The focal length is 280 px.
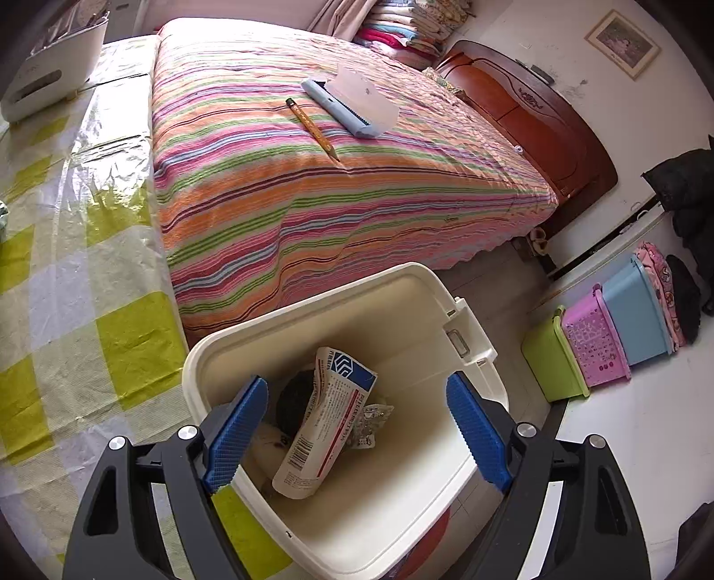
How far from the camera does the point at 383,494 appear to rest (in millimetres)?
190

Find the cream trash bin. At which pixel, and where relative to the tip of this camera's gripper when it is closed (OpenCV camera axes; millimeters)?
[428, 312], offset (67, -26, 121)

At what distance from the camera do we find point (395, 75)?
32.45 inches

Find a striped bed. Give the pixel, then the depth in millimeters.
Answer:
(335, 178), 267 millimeters

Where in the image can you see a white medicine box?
(325, 420)

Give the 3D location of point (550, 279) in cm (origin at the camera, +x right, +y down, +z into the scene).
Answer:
(145.9, -17.5, 169.3)

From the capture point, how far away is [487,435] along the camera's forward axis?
0.074m

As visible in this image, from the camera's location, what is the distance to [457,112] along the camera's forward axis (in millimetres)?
976

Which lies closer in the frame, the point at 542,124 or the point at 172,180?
the point at 172,180

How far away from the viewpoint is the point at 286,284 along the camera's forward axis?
33.4 cm

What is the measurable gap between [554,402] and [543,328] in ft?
1.327

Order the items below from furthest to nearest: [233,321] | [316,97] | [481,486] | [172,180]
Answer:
[481,486] > [316,97] > [233,321] > [172,180]

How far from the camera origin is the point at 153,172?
0.186m

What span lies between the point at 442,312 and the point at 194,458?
0.737 feet

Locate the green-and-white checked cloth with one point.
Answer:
(67, 290)

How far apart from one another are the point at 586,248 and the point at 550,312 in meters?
0.839

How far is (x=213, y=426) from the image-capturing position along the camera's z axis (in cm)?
7.6

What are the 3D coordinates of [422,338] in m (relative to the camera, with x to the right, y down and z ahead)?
(0.065, 0.036, 0.266)

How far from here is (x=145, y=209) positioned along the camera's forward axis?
0.482ft

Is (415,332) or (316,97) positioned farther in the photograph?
(316,97)

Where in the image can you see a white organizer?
[48,80]

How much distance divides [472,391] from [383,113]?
363mm

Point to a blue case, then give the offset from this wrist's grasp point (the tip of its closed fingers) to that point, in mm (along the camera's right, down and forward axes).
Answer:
[341,109], offset (-21, -293, 169)
